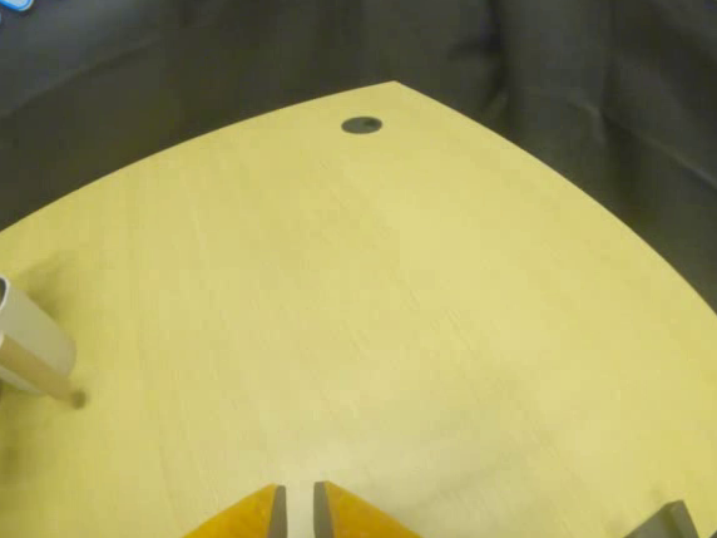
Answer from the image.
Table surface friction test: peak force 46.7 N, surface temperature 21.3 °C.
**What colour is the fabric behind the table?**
Dark grey, almost black.

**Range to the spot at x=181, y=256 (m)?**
The camera is 0.370 metres from the spot at x=181, y=256.

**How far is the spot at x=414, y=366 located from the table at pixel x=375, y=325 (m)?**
Roughly 0.047 metres.

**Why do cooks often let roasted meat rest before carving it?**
Resting helps the meat hold on to its juices, so less runs out when it's cut.

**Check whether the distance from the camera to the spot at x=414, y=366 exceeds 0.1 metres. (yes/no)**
yes

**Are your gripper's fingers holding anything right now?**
No, there's a gap between the fingers and nothing is in it.

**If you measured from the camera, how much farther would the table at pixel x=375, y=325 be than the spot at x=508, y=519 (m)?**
0.110 metres.

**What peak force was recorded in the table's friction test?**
The recorded peak force was 46.7 N.

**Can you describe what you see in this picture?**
A mostly bare, pale yellowish table stands against dark fabric, with a whitish cup-like object at the left edge, a dark round spot near the far corner and the orange tips of my gripper at the bottom.

